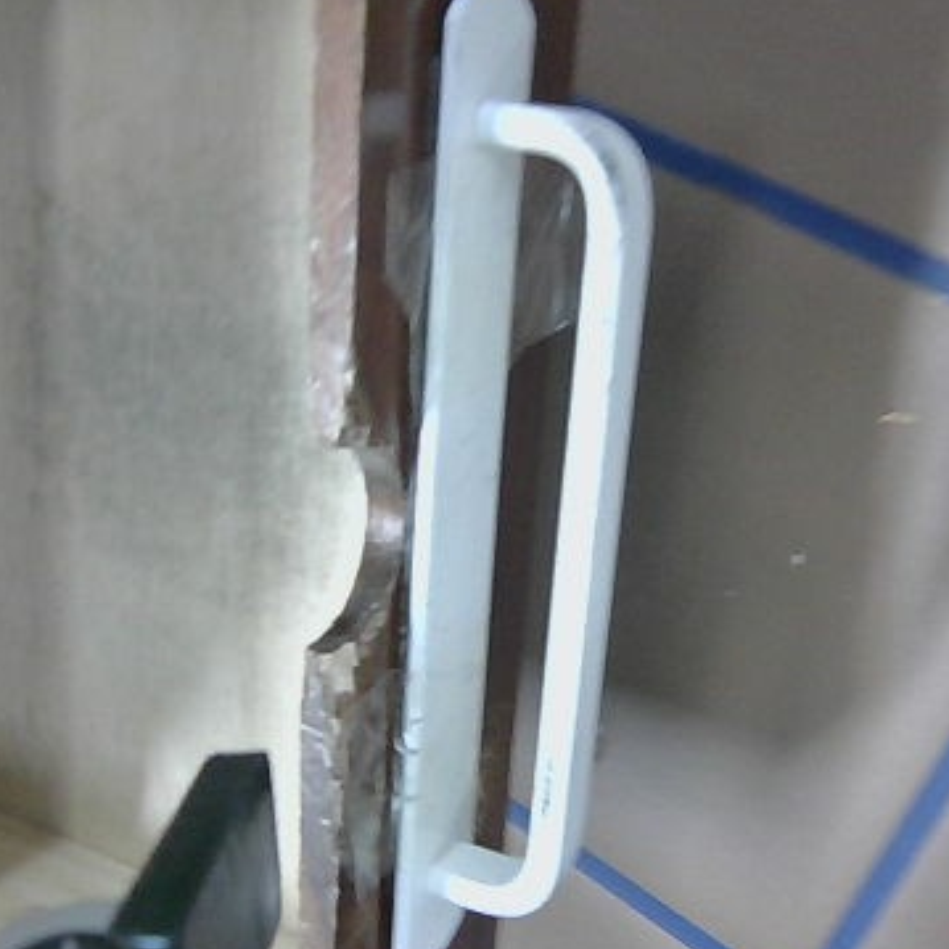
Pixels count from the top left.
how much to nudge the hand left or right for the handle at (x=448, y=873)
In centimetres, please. Left by 3.6 centimetres
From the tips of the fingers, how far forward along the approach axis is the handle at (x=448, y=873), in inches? 3.6 inches
